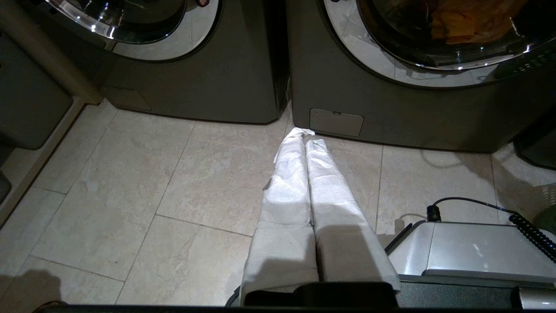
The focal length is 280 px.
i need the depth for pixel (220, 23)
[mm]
736 mm, roughly.
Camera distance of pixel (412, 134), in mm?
I'd estimate 945 mm.
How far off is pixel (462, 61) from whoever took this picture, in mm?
Roughly 656 mm from the viewpoint.
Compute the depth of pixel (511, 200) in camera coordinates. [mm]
Estimated at 906 mm.
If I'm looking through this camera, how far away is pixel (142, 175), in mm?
About 1156 mm.
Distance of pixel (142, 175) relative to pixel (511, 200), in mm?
That's roughly 1322 mm.
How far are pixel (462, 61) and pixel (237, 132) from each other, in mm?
792 mm
